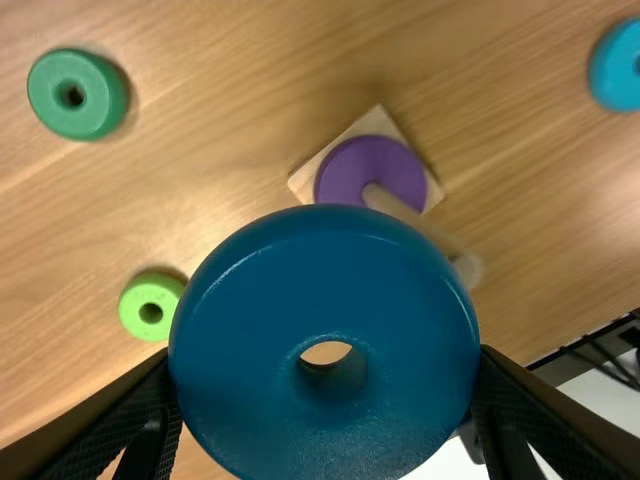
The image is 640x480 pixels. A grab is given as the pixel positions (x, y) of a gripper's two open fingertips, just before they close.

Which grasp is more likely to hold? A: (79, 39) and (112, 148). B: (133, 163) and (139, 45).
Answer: A

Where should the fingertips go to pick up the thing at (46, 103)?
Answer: [[84, 156], [86, 35]]

